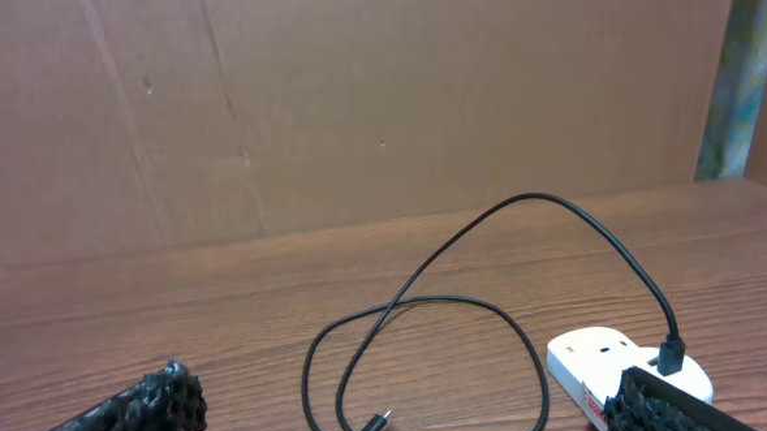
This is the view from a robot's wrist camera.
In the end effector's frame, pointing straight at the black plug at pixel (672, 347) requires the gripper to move down.
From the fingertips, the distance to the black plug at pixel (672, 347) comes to 206 millimeters.
